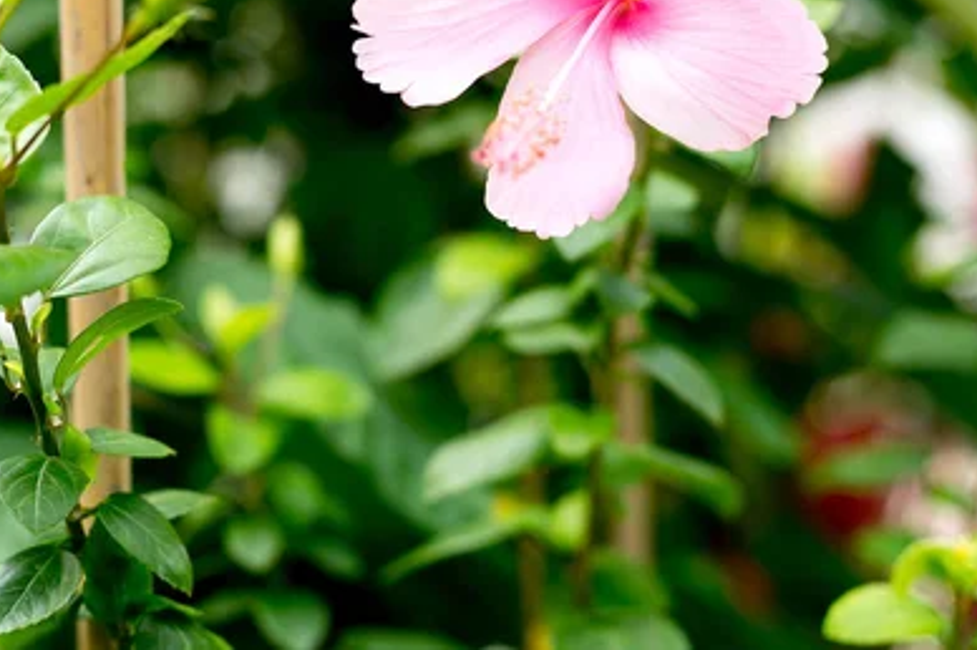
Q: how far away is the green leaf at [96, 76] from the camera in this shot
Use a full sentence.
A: The range from the camera to the green leaf at [96, 76] is 19.3 inches.
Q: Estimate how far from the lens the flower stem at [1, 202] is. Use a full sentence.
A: The camera is separated from the flower stem at [1, 202] by 19.5 inches.
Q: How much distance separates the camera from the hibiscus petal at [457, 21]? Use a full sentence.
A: From the viewpoint of this photo, the hibiscus petal at [457, 21] is 21.0 inches away.
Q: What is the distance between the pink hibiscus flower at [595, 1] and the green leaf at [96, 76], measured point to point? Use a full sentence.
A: The actual distance between the pink hibiscus flower at [595, 1] and the green leaf at [96, 76] is close to 5.4 inches.
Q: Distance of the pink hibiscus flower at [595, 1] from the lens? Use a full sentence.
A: As far as I can tell, the pink hibiscus flower at [595, 1] is 21.5 inches from the camera.
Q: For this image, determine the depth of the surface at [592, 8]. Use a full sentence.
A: From the viewpoint of this photo, the surface at [592, 8] is 21.5 inches away.
